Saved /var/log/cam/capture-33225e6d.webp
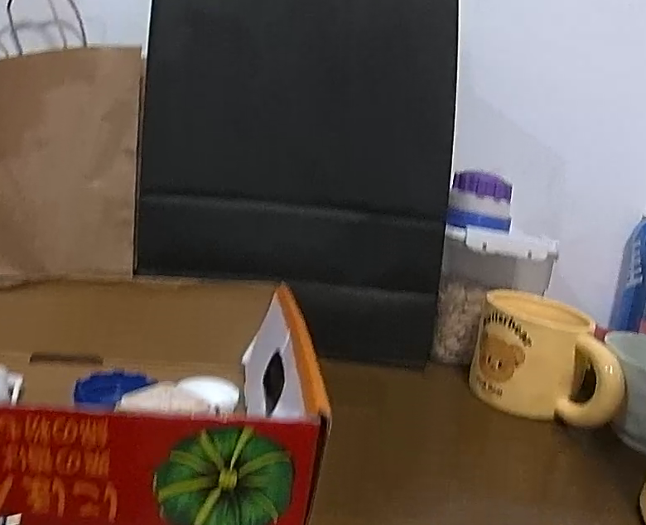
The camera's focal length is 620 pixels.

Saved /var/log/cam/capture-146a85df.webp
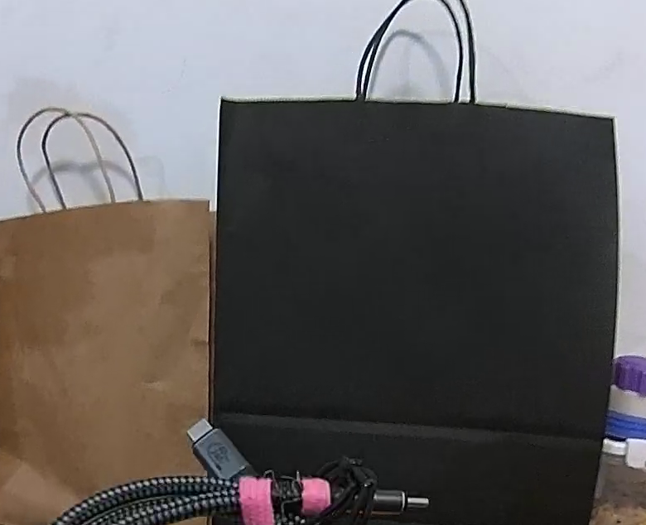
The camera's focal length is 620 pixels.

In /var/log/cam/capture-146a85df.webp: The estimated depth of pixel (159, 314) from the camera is 16.8 inches.
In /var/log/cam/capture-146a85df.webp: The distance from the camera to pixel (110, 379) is 16.5 inches.
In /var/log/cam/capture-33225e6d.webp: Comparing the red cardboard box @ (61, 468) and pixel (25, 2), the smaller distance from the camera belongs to the red cardboard box @ (61, 468).
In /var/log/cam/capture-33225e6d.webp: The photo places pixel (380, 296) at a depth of 20.2 inches.
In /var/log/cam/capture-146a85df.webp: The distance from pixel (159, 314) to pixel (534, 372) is 10.1 inches.
